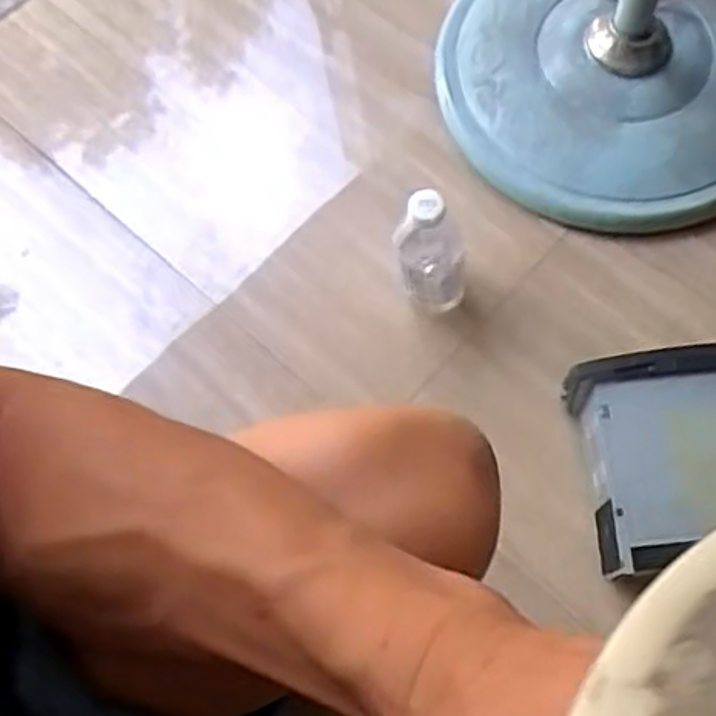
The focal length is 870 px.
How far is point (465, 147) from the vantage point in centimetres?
87.3

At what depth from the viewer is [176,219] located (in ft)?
2.980

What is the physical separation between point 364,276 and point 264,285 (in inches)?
3.82

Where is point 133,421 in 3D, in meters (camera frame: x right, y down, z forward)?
(-0.083, 0.023, 0.342)

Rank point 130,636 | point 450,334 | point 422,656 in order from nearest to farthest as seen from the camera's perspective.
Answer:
point 422,656
point 130,636
point 450,334

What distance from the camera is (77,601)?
320mm

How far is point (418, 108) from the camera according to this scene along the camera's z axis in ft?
3.058

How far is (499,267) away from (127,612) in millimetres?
622

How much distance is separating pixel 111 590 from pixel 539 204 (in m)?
0.659

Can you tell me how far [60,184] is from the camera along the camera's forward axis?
0.925 metres

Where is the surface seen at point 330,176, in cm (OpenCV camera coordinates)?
(-2.7, -18.8, 90.4)

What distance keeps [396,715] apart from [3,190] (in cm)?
82.8

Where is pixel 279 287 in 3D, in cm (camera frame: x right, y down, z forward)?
(-7.4, -7.0, 86.3)

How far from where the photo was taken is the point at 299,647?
265mm

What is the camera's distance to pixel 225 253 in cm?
88.6

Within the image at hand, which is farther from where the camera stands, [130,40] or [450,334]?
[130,40]

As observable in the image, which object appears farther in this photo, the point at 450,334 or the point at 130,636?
the point at 450,334

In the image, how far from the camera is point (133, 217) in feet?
2.990

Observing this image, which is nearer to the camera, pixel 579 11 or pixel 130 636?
pixel 130 636

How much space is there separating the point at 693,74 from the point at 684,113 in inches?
1.86

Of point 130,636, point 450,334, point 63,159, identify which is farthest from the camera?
point 63,159

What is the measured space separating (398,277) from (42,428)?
538 mm

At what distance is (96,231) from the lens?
90.5 cm
